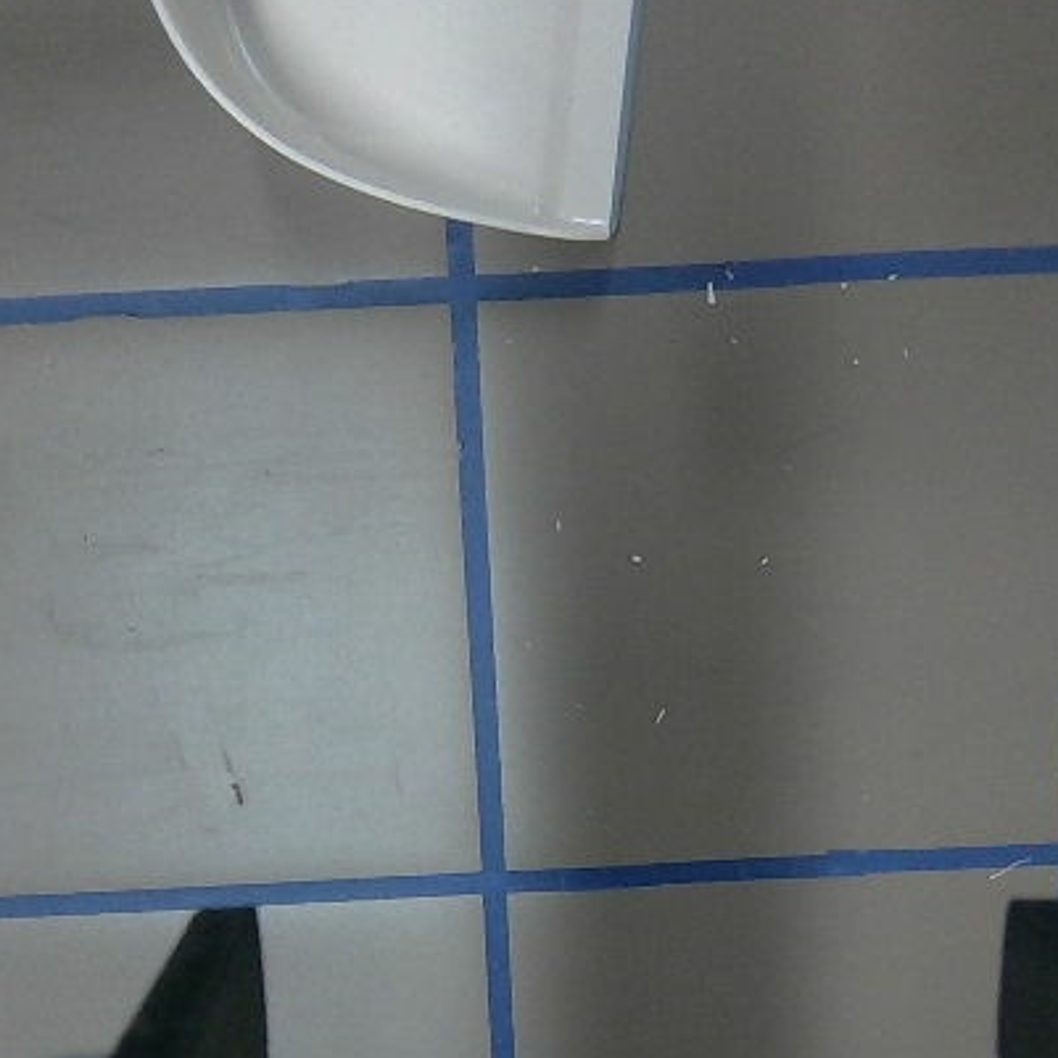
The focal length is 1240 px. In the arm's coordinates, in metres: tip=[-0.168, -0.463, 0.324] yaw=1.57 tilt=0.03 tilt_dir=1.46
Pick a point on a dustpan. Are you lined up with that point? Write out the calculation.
Dustpan: at (455, 101)
Going straight down, the gripper lands at: (569, 539)
Offset right in the image: about -0.038 m
Offset up in the image: about 0.159 m
Image right, in the arm's axes = (cos(yaw), sin(yaw)) = (cos(1.57), sin(1.57)) = (0.001, 1.000)
Image up, in the arm's axes = (-sin(yaw), cos(yaw)) = (-1.000, 0.001)
Move = offset right * image right + offset up * image up = -0.038 * (0.001, 1.000) + 0.159 * (-1.000, 0.001) = (-0.159, -0.038) m
Goal = tip + move = (-0.168, -0.463) + (-0.159, -0.038) = (-0.327, -0.501) m
Distance to move = sqrt((-0.159)^2 + (-0.038)^2) = 0.163 m
Lined up (within 0.02 m)? 0.163 >= 0.02, so no
